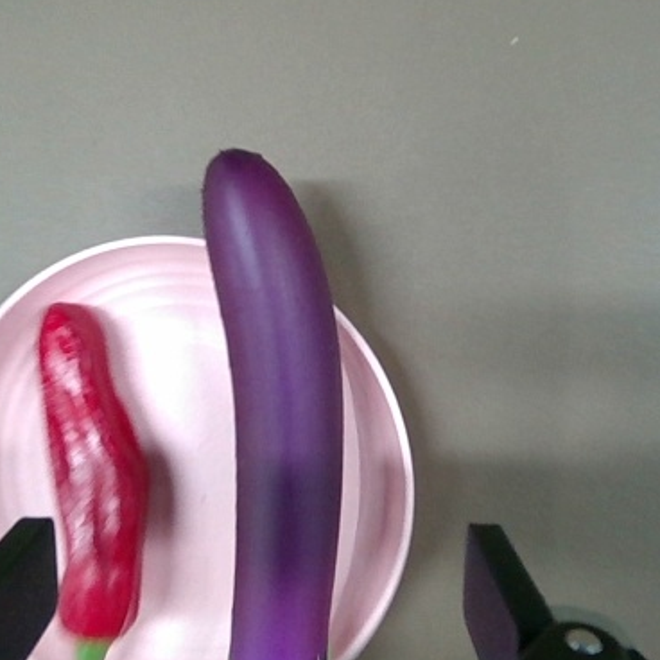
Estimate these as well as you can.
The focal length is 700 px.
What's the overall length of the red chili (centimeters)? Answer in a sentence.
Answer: Judging from the image, the red chili is about 13.1 cm long.
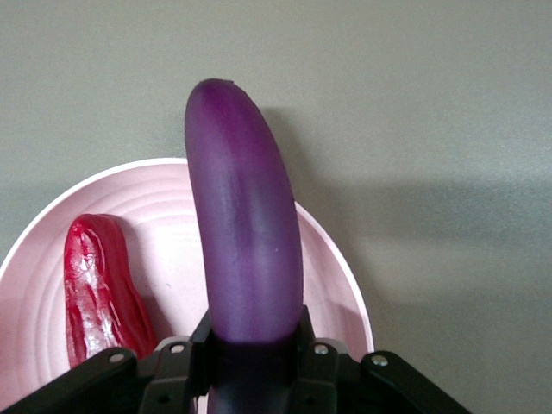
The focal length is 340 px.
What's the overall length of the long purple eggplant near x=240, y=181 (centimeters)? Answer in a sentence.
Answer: Judging from the image, the long purple eggplant near x=240, y=181 is about 9.0 cm long.
